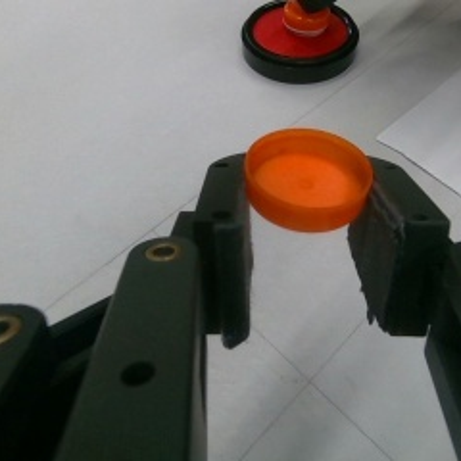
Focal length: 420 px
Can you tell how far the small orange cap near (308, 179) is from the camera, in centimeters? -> Approximately 10.5 centimeters.
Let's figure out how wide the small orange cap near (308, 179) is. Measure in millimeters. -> About 31 millimeters across.
